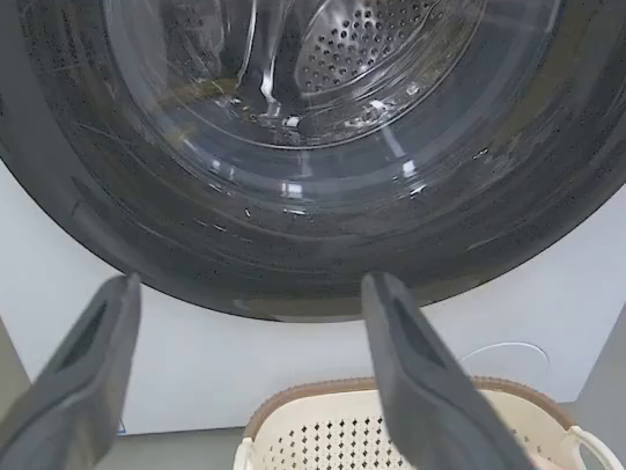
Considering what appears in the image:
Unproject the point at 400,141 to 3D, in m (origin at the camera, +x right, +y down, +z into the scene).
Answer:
(0.070, -0.076, 0.479)

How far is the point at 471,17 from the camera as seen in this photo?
444 millimetres

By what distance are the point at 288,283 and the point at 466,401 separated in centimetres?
40.0

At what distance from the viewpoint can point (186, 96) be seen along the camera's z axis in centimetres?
43.6

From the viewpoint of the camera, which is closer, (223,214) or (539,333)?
(223,214)

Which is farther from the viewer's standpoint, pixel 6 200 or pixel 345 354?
pixel 345 354

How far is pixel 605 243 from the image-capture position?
53.1 cm

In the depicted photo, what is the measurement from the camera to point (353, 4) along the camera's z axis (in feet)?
1.418

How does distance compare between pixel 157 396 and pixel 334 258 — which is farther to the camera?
pixel 157 396

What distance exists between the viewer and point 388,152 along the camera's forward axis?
0.480 metres

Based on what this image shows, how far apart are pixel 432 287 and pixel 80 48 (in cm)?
32.4

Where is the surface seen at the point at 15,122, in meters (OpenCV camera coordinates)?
(-0.202, -0.077, 0.368)

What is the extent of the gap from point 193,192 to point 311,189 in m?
0.101

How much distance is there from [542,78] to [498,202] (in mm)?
93

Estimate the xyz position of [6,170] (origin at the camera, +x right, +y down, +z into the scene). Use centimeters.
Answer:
(-23.7, -4.9, 41.6)

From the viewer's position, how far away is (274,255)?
457 mm

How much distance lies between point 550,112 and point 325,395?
30.9 centimetres

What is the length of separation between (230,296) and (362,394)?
0.169 meters

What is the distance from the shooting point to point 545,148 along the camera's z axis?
42.3cm

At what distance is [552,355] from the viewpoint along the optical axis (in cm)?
61.6

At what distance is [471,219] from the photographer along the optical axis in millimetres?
450
